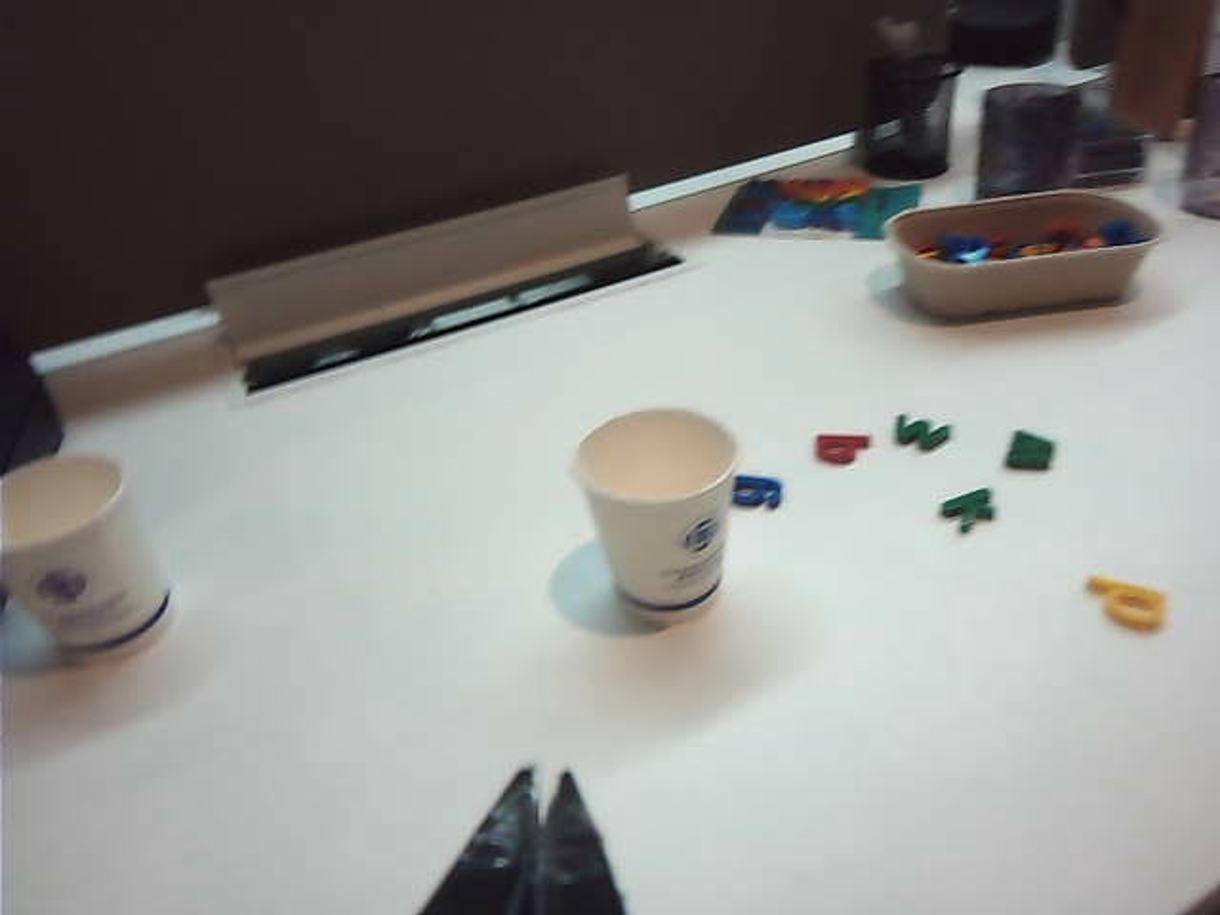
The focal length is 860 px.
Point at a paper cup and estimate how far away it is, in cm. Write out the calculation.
Pixel: (654, 467)
Endpoints: (636, 607), (663, 410)
Span in pixels = sqrt((663 - 636)**2 + (607 - 410)**2) = 199 px
Actual span ~ 9.3 cm
Distance = focal length * actual span / span in pixels = 860 * 9.3 / 199 = 40.2 cm
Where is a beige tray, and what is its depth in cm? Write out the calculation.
Pixel: (950, 290)
Endpoints: (900, 266), (1160, 237)
Span in pixels = sqrt((1160 - 900)**2 + (266 - 237)**2) = 262 px
Actual span ~ 18.0 cm
Distance = focal length * actual span / span in pixels = 860 * 18.0 / 262 = 59.1 cm
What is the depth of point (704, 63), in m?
0.804
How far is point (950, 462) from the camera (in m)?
0.493
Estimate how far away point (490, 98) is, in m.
0.726
